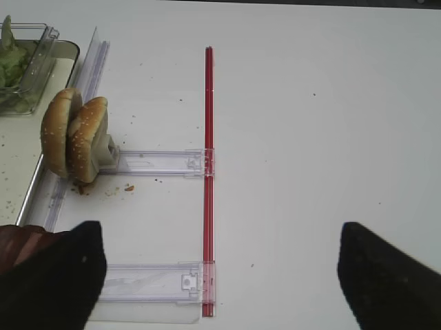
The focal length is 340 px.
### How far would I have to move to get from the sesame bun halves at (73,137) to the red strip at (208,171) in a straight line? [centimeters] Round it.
15

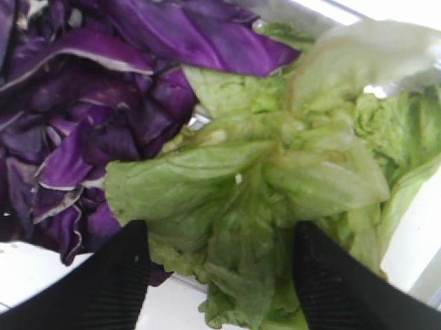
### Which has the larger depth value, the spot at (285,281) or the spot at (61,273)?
spot at (61,273)

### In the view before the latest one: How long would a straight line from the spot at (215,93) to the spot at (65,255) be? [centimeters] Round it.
41

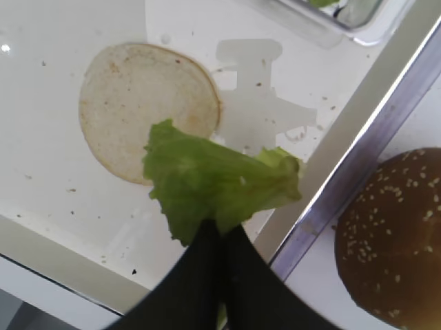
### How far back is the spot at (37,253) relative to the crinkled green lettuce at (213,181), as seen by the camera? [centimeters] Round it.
13

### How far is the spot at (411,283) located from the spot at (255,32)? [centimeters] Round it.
15

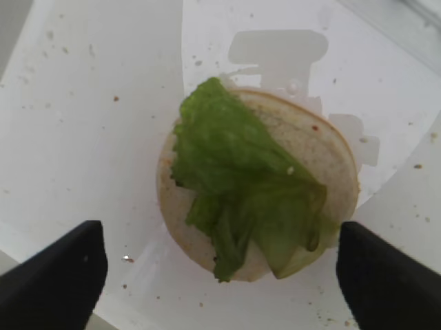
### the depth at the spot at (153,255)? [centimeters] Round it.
18

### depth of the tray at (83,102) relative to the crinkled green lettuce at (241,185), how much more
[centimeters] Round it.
3

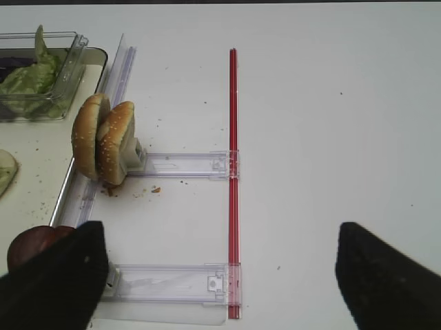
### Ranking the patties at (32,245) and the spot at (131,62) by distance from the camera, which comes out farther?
spot at (131,62)

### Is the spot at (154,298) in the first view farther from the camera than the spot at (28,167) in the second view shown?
Yep

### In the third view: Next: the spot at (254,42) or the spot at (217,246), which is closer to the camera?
spot at (217,246)

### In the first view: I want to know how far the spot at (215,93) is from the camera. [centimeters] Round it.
48

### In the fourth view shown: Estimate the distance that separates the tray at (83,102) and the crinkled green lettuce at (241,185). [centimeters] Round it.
9

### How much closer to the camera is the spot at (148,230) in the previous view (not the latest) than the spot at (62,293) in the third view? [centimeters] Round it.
8

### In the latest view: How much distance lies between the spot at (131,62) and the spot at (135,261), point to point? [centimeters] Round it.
32

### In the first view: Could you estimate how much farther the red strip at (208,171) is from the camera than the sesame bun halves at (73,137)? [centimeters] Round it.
8

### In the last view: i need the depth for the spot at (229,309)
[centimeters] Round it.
31

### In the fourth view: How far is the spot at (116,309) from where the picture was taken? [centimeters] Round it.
20

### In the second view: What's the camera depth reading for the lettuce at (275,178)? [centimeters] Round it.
11

